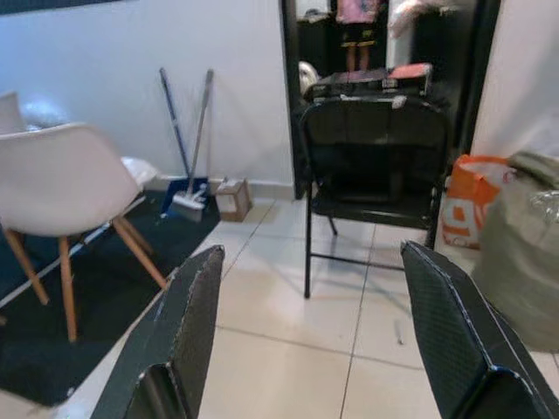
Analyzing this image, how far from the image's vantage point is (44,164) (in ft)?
2.937

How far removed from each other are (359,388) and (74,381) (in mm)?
781

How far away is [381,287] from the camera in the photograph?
3.955 ft

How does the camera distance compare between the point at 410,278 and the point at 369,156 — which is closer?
the point at 410,278

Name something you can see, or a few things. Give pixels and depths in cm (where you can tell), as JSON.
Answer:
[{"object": "black folding chair", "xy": [376, 165]}, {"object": "orange bag", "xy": [458, 201], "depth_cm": 128.2}, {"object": "broom", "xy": [198, 140]}]

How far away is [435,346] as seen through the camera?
3.40 inches

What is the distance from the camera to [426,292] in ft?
0.306

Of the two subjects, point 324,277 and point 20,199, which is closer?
point 20,199

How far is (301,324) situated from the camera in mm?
1103

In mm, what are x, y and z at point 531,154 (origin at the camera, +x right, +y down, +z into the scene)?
(812, -170, 1153)

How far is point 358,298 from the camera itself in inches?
46.13

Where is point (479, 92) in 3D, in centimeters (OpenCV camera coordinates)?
(71.4, -41.0, 127.7)

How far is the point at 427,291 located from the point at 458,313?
0.053 feet

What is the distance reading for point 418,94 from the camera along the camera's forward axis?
912 mm

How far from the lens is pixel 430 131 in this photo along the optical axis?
87.2cm

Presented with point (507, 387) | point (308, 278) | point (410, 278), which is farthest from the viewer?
point (308, 278)

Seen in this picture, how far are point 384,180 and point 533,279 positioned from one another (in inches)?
17.61

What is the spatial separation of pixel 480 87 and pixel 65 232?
1.441 metres
